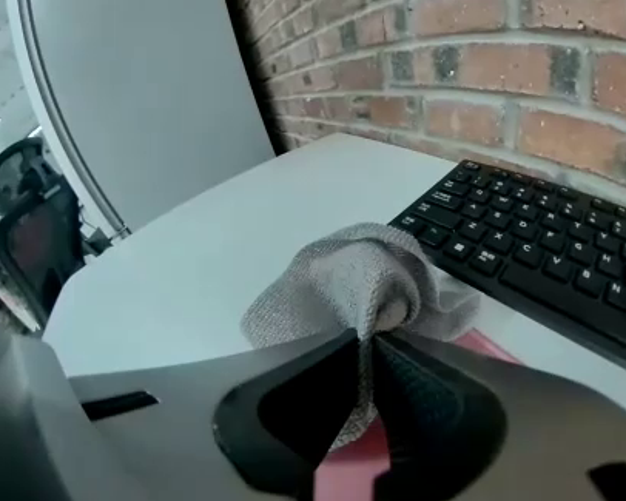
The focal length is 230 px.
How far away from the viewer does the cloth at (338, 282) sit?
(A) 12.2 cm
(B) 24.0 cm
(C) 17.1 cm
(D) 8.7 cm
(A)

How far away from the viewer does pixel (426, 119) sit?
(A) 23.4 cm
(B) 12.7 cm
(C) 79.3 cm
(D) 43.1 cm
(A)

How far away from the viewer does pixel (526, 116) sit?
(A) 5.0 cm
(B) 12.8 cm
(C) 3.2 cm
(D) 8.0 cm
(B)

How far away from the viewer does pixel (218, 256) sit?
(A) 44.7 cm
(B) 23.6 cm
(B)

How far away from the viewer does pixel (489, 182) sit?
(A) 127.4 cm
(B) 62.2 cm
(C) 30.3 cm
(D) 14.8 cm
(D)

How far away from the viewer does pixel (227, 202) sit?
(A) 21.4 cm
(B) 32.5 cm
(B)

